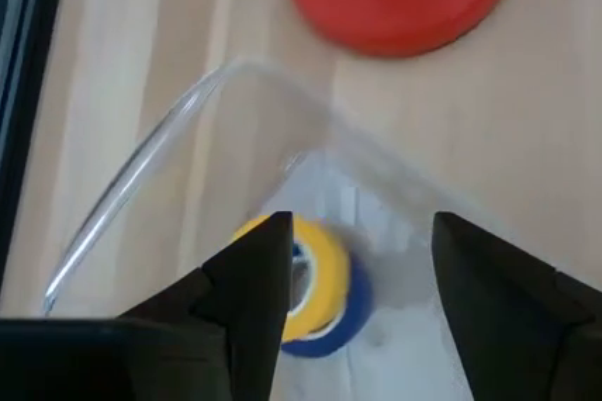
**how far left right up down to get on the yellow roll located at (325, 255)**
Left 1cm, then down 7cm.

**How far forward along the tool axis does the yellow roll located at (325, 255) sit relative to the gripper's fingertips?**
Approx. 9cm.

**In the tool frame, what is the left/right and up/down move toward the blue tape roll located at (322, 342)?**
Left 1cm, then down 12cm.

